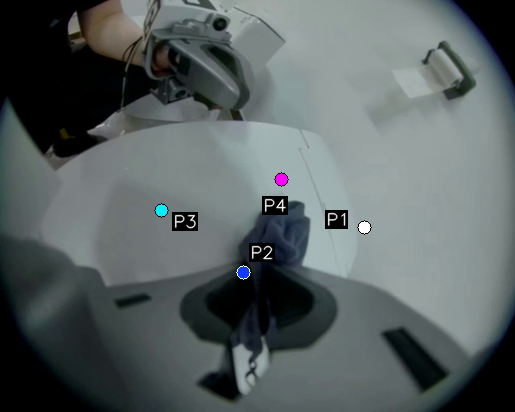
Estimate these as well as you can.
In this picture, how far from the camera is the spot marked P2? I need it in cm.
9.2 centimeters
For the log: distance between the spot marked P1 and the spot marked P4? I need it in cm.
49.4 centimeters
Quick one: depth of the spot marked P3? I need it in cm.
7.7 centimeters
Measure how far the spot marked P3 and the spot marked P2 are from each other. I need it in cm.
8.1 centimeters
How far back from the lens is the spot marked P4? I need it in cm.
16.4 centimeters
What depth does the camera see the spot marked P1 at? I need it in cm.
40.8 centimeters
